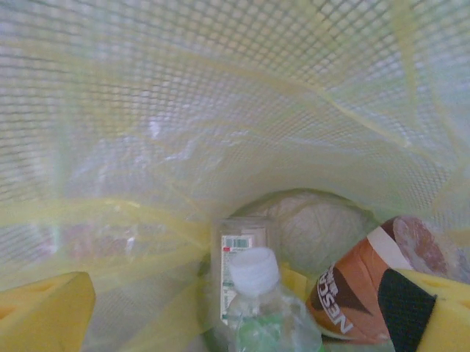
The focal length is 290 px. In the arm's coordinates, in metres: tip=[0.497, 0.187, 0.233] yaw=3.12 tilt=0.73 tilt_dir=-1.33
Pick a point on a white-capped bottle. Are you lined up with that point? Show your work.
White-capped bottle: at (261, 297)
Where the gripper would land if lowered straight down: (271, 266)
Offset right in the image ≈ -0.008 m
Offset up in the image ≈ -0.019 m
Image right, in the arm's axes = (cos(yaw), sin(yaw)) = (cos(3.12), sin(3.12)) = (-1.000, 0.022)
Image up, in the arm's axes = (-sin(yaw), cos(yaw)) = (-0.022, -1.000)
Move = offset right * image right + offset up * image up = -0.008 * (-1.000, 0.022) + (-0.019) * (-0.022, -1.000) = (0.008, 0.019) m
Goal = tip + move = (0.497, 0.187) + (0.008, 0.019) = (0.505, 0.206) m
Distance to move = sqrt(0.008^2 + 0.019^2) = 0.021 m
Lined up (within 0.02 m)? 0.021 >= 0.02, so no
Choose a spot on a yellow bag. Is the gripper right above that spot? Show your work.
Yellow bag: at (220, 110)
Where the gripper would land if lowered straight down: (271, 266)
Offset right in the image ≈ -0.007 m
Offset up in the image ≈ 0.068 m
Image right, in the arm's axes = (cos(yaw), sin(yaw)) = (cos(3.12), sin(3.12)) = (-1.000, 0.022)
Image up, in the arm's axes = (-sin(yaw), cos(yaw)) = (-0.022, -1.000)
Move = offset right * image right + offset up * image up = -0.007 * (-1.000, 0.022) + 0.068 * (-0.022, -1.000) = (0.006, -0.068) m
Goal = tip + move = (0.497, 0.187) + (0.006, -0.068) = (0.503, 0.119) m
Distance to move = sqrt(0.006^2 + (-0.068)^2) = 0.068 m
Lined up (within 0.02 m)? 0.068 >= 0.02, so no
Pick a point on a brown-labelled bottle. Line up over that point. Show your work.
Brown-labelled bottle: at (352, 293)
Where the gripper would land if lowered straight down: (271, 266)
Offset right in the image ≈ 0.048 m
Offset up in the image ≈ -0.017 m
Image right, in the arm's axes = (cos(yaw), sin(yaw)) = (cos(3.12), sin(3.12)) = (-1.000, 0.022)
Image up, in the arm's axes = (-sin(yaw), cos(yaw)) = (-0.022, -1.000)
Move = offset right * image right + offset up * image up = 0.048 * (-1.000, 0.022) + (-0.017) * (-0.022, -1.000) = (-0.048, 0.018) m
Goal = tip + move = (0.497, 0.187) + (-0.048, 0.018) = (0.449, 0.205) m
Distance to move = sqrt((-0.048)^2 + 0.018^2) = 0.051 m
Lined up already (within 0.02 m)? 0.051 >= 0.02, so no
